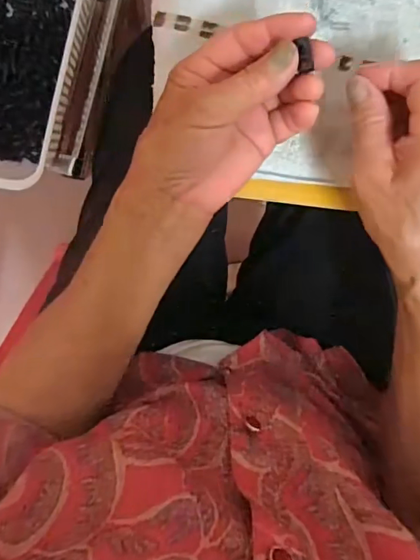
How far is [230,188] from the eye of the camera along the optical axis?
0.287m

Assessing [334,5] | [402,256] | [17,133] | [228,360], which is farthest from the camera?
[17,133]

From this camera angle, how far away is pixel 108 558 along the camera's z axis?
0.745 feet

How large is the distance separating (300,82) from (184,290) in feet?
0.959

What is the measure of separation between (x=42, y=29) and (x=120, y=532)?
0.534 metres

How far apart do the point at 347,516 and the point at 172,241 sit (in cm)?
17.8

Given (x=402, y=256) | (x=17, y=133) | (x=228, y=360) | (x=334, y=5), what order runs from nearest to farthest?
(x=402, y=256) → (x=334, y=5) → (x=228, y=360) → (x=17, y=133)

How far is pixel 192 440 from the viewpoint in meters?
0.317

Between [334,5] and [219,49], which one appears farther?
[334,5]

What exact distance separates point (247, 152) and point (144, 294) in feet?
0.373

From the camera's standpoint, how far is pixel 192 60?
25.8 centimetres

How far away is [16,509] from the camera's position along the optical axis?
0.772ft

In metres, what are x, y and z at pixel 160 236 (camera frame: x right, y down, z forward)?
(-0.031, -0.030, 0.288)

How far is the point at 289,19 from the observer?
0.233 metres

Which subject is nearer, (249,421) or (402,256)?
(402,256)

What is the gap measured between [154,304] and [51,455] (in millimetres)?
106

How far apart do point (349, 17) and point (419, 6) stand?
0.055m

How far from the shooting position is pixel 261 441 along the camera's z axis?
30.8 centimetres

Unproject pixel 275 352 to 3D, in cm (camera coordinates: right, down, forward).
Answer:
(5.4, 5.5, 40.1)

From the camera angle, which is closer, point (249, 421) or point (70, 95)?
point (249, 421)

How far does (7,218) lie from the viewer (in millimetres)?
802

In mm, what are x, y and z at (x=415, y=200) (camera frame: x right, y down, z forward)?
(114, -46, 252)

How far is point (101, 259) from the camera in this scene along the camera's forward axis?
30.0cm
